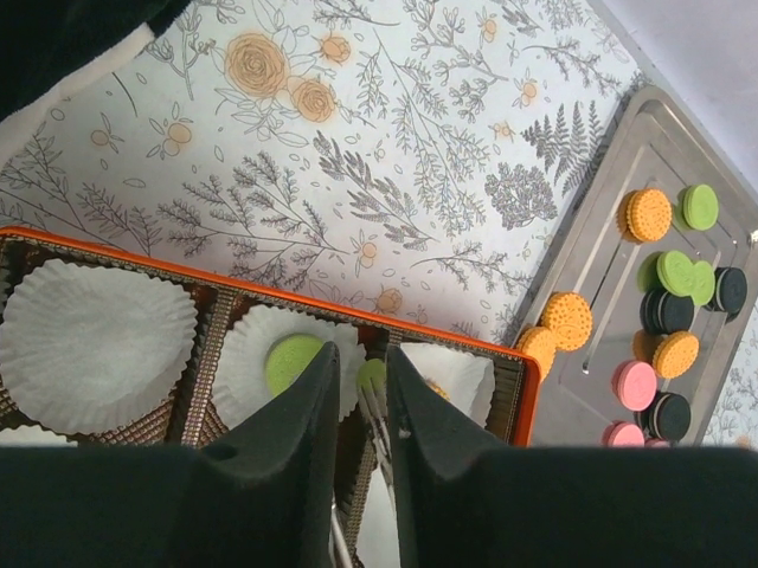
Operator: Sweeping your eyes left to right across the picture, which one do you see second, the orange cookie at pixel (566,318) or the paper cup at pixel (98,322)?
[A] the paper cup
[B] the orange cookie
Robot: B
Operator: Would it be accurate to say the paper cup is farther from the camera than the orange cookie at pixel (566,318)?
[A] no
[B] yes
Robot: A
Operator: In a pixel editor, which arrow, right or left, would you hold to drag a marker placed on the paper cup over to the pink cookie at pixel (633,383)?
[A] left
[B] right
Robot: B
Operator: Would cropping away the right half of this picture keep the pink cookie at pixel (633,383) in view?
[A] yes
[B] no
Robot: B
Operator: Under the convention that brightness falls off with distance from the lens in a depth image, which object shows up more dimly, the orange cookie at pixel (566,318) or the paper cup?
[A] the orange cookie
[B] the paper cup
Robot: A
